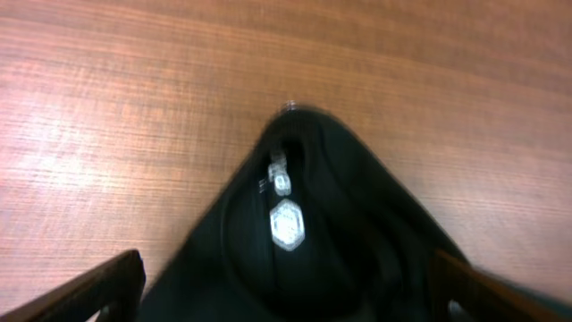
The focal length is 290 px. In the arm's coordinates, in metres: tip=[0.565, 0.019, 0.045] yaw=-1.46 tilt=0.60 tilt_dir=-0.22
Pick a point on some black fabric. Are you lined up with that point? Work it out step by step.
Black fabric: at (350, 276)
Where the gripper would land if lowered straight down: (263, 240)
Error right in the picture ≈ 0.046 m
Error up in the picture ≈ -0.020 m
Picture right, in the arm's axes = (cos(yaw), sin(yaw)) = (cos(-1.46), sin(-1.46)) = (0.111, -0.994)
Picture up, in the arm's axes = (-sin(yaw), cos(yaw)) = (0.994, 0.111)
Move = error right * picture right + error up * picture up = 0.046 * (0.111, -0.994) + (-0.020) * (0.994, 0.111) = (-0.015, -0.048) m
Target = tip + move = (0.565, 0.019) + (-0.015, -0.048) = (0.550, -0.029) m
Length of the move = sqrt((-0.015)^2 + (-0.048)^2) = 0.050 m
Lined up (within 0.02 m)? 0.050 >= 0.02, so no
